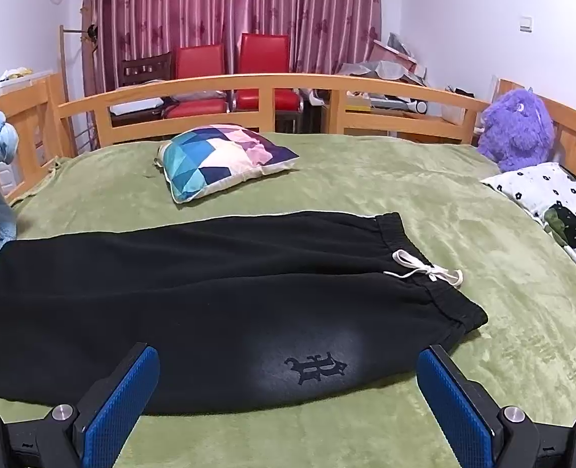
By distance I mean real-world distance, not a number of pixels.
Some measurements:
The Euclidean distance from the point at (478, 217) to the point at (414, 440) measures 0.64 m.
The point at (509, 263) lies at roughly 0.55 m from the camera.
Of the point at (511, 70) and the point at (55, 318), the camera is farther from the point at (511, 70).
The distance from the camera to the point at (56, 61) is 1.46 m.
Ranking the point at (414, 440) and the point at (478, 217) by depth, the farther comes out as the point at (478, 217).
